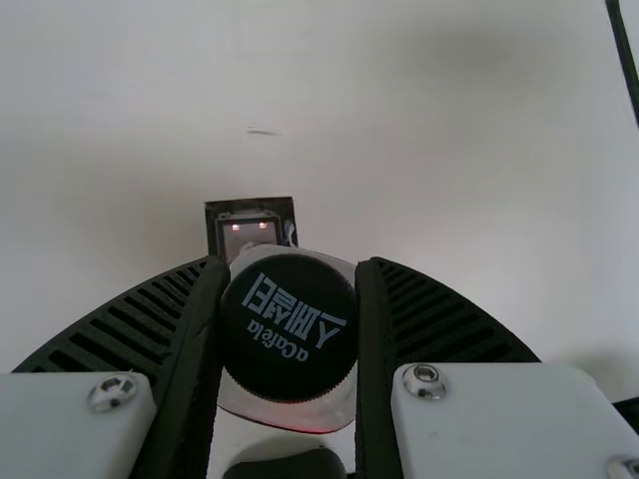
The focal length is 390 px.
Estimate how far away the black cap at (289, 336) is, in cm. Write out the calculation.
Physical span ≈ 3.9 cm
Endpoints: (286, 255), (292, 401)
Apparent span = √((292 − 286)² + (401 − 255)²) = 146 px
Depth = focal length × physical span ÷ apparent span = 390 × 3.9 ÷ 146 = 10.4 cm
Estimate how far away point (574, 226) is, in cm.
38.8
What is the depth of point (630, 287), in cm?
39.1
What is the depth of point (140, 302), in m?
0.10
